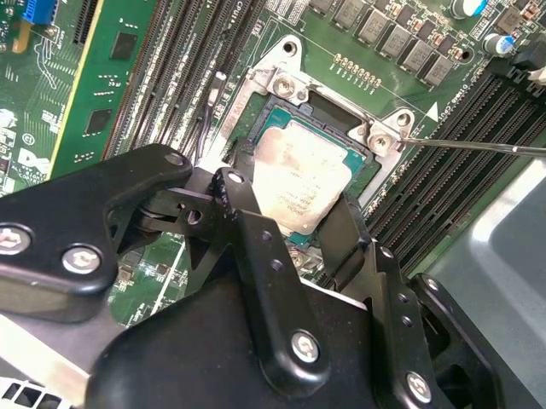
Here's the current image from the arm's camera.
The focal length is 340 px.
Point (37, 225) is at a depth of 2.4 inches.
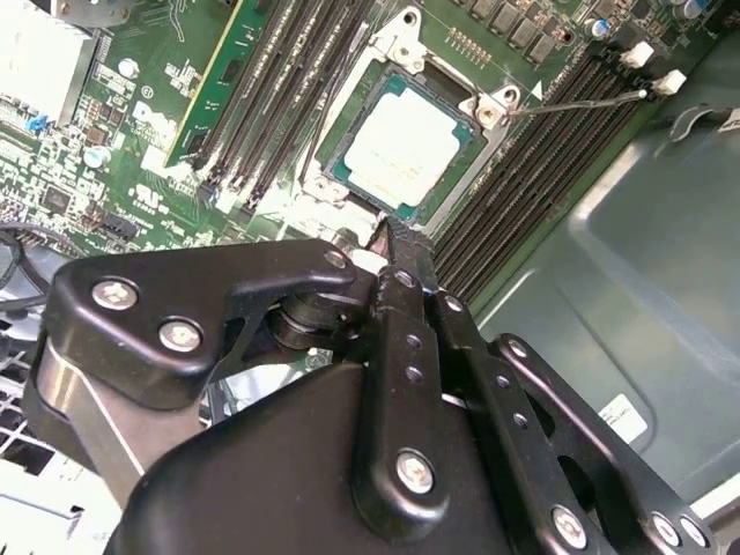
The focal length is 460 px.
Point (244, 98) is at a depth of 8.0 inches.
